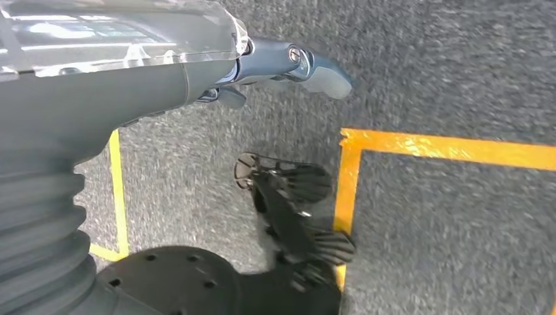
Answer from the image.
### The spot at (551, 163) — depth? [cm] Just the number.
27.7

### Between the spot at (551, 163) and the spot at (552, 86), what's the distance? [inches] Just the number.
2.9

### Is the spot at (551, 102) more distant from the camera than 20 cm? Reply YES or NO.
YES

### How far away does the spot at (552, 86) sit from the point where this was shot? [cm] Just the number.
26.6

